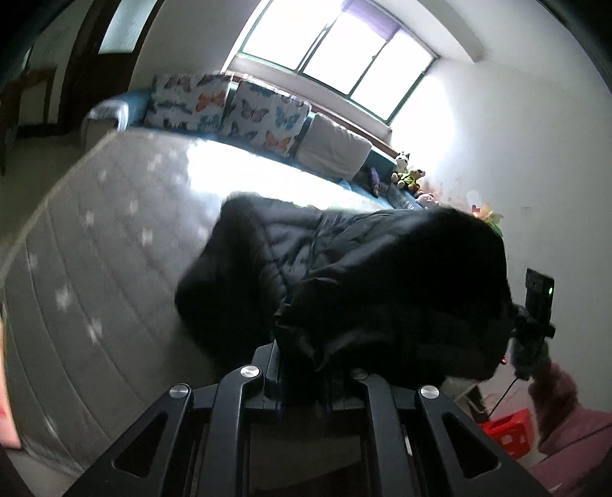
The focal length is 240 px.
[request] In terms of distance from the camera, does the surface at (x=170, y=177) exceed the surface at (x=367, y=379)?
A) Yes
B) No
[reply] A) Yes
[request] Check whether the distance from the camera to the surface at (x=400, y=256) is below 7.4 inches.
A) Yes
B) No
[reply] A) Yes
[request] Is the surface at (x=132, y=378) more remote from the camera than the surface at (x=331, y=354)?
A) Yes
B) No
[reply] A) Yes
[request] Compare the depth of the surface at (x=389, y=399) and the surface at (x=350, y=341). Which is farther?
A) the surface at (x=350, y=341)
B) the surface at (x=389, y=399)
[reply] A) the surface at (x=350, y=341)
